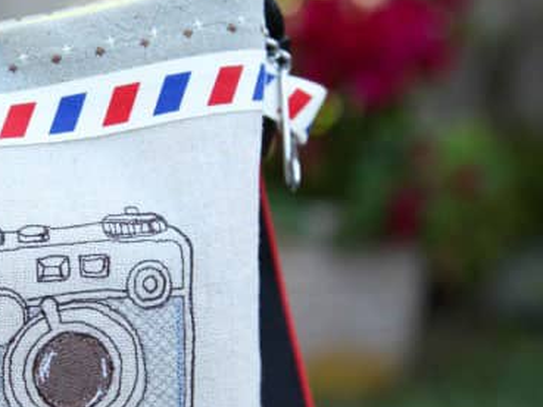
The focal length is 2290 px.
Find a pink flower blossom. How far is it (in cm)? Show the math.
Location: (373, 44)
Edge pixels: (293, 46), (452, 43)
Size in the image = sqrt((452 - 293)**2 + (46 - 43)**2) = 159 px
Physical size ~ 12.0 cm
Distance from the camera = focal length * physical size / size in the image = 2290 * 12.0 / 159 = 172.8 cm
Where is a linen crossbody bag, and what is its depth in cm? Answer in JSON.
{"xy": [18, 322], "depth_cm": 72.4}
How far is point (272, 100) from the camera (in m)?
0.777
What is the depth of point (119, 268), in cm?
73.1
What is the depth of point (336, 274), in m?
1.794
